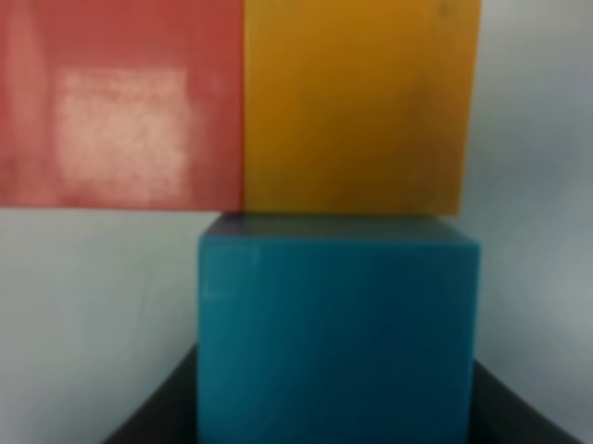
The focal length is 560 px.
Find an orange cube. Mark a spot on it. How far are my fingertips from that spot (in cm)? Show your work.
Where the fingertips would meet: pixel (310, 363), depth ~ 12.0 cm
Orange cube: pixel (361, 105), depth ~ 10.3 cm
Ahead = object depth - fingertip depth = 10.3 - 12.0 = -1.7 cm
Right of the fingertips ~ 0.9 cm
Down from the fingertips ~ -5.1 cm
Distance = sqrt(ahead**2 + right**2 + down**2) = sqrt((-1.7)**2 + 0.9**2 + (-5.1)**2) = 5.5 cm
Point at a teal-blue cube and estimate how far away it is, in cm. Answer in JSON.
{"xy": [338, 324], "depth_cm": 9.1}
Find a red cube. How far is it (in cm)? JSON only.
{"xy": [121, 103], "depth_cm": 10.2}
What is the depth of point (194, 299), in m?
0.143
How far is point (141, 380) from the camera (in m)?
0.145
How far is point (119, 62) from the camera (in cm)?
10.1
